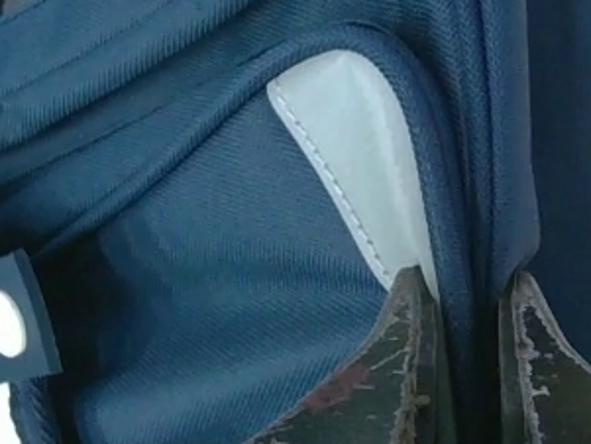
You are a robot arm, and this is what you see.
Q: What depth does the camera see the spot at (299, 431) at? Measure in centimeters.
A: around 8.1cm
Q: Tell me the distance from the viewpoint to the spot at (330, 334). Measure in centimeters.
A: around 18.2cm
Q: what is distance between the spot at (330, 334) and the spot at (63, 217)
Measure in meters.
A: around 0.077m
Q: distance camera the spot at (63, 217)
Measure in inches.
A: around 8.7in
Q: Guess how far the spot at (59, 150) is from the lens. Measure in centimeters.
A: around 21.7cm
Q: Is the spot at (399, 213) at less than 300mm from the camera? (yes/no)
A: yes
